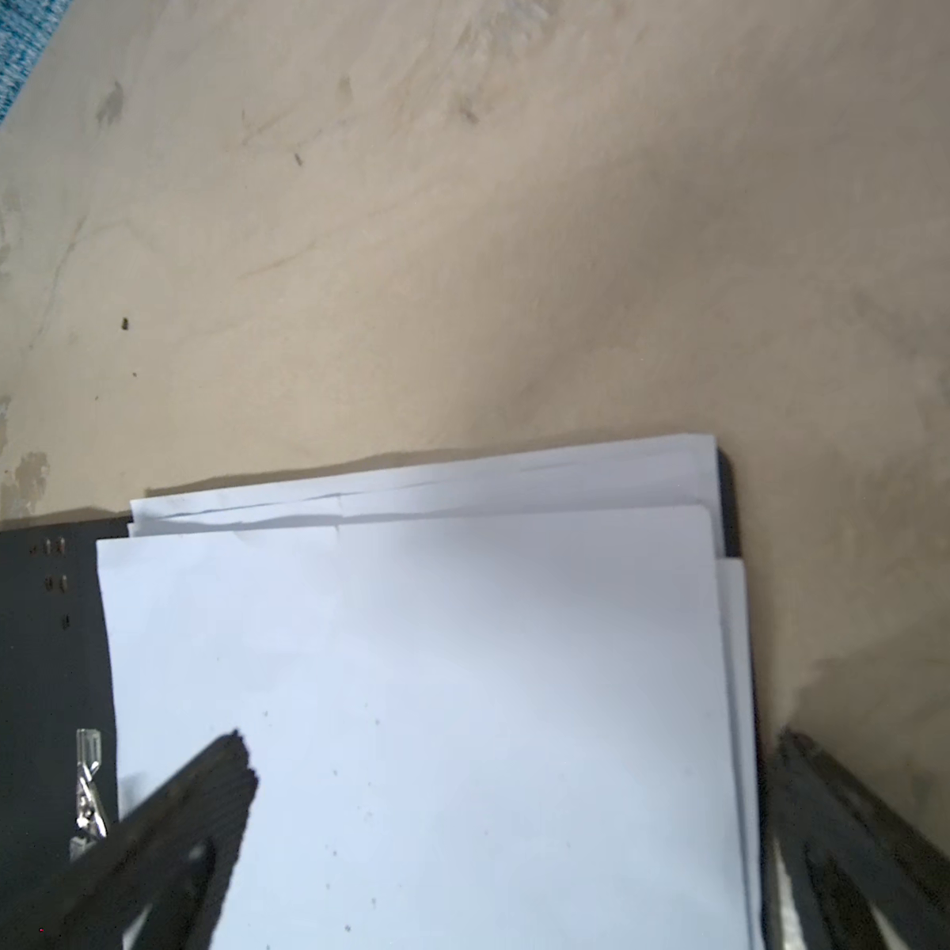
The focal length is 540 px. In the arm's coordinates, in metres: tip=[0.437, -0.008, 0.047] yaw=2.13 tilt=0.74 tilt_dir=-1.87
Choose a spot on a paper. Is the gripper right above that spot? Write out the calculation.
Paper: at (469, 678)
Going straight down, the gripper lands at: (570, 721)
Error right in the image ≈ -0.026 m
Error up in the image ≈ 0.006 m
Image right, in the arm's axes = (cos(yaw), sin(yaw)) = (cos(2.13), sin(2.13)) = (-0.531, 0.848)
Image up, in the arm's axes = (-sin(yaw), cos(yaw)) = (-0.848, -0.531)
Move = error right * image right + error up * image up = -0.026 * (-0.531, 0.848) + 0.006 * (-0.848, -0.531) = (0.009, -0.025) m
New position = tip + move = (0.437, -0.008) + (0.009, -0.025) = (0.446, -0.033) m
Length of the move = sqrt(0.009^2 + (-0.025)^2) = 0.027 m
Lined up (within 0.02 m)? 0.027 >= 0.02, so no
